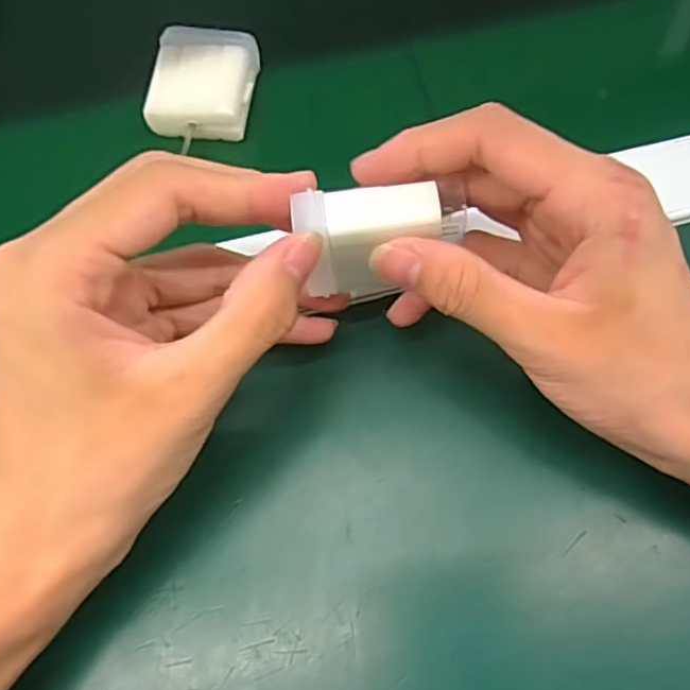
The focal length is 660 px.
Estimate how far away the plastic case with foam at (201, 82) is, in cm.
29.3
